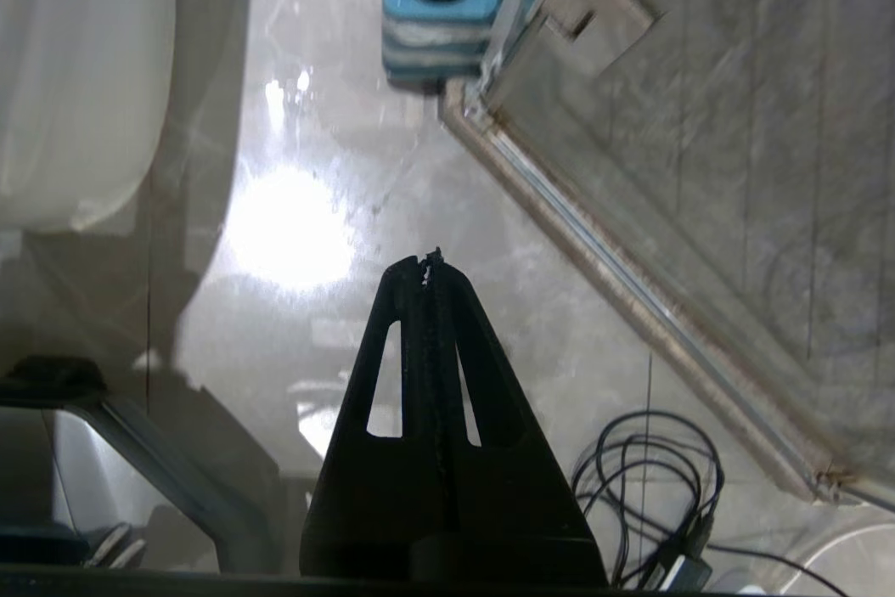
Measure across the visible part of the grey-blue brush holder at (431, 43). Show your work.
Actual size: about 9.9 cm
Endpoints: (382, 43), (489, 43)
Apparent size = 489 - 382 = 107 px
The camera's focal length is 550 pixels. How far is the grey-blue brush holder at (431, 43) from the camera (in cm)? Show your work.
Distance = focal length * actual size / apparent size = 550 * 9.9 / 107 = 50.9 cm
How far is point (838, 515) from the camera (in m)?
0.594
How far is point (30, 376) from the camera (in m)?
0.540
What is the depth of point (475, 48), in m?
0.506
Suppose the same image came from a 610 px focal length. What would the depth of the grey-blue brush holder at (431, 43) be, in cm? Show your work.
Distance = focal length * actual size / apparent size = 610 * 9.9 / 107 = 56.4 cm
